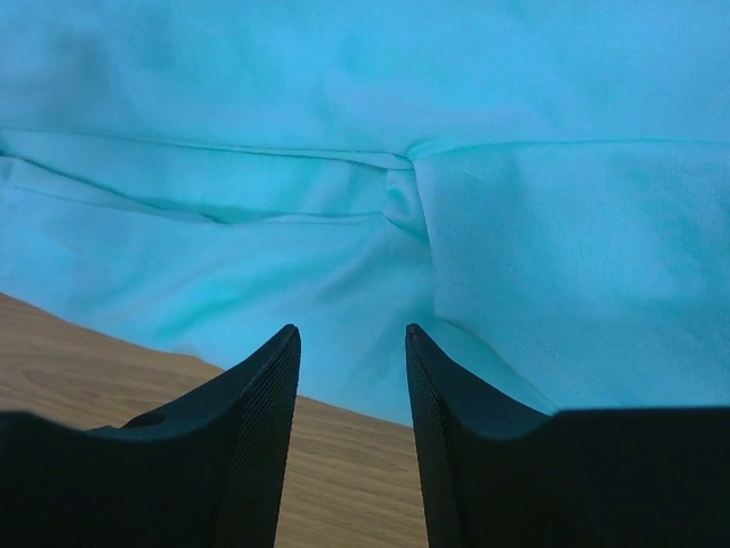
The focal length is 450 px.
Camera distance of the cloth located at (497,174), in millimeters? Tell me briefly. Answer: Depth: 186mm.
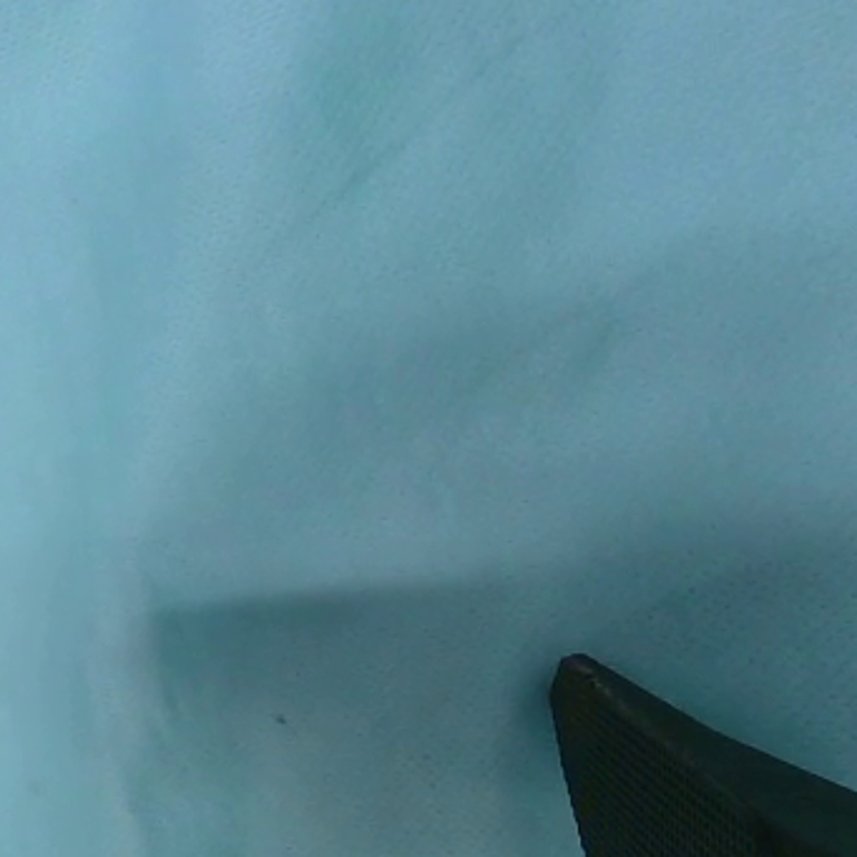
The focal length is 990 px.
Camera distance of the cloth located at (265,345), in millimeters? Tell me briefly. Answer: Depth: 167mm.
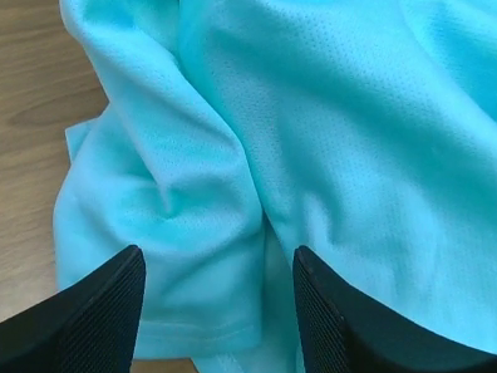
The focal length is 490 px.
Camera distance of the cloth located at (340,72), in millimeters? Tell me briefly. Answer: Depth: 145mm.
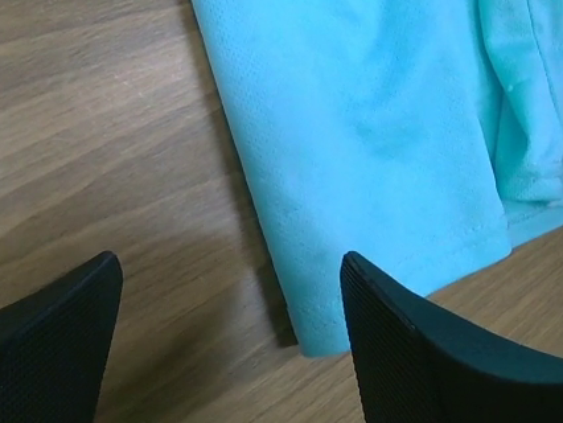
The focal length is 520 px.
Camera distance of the cloth located at (423,44), in millimeters? Tell me briefly. Answer: Depth: 199mm.
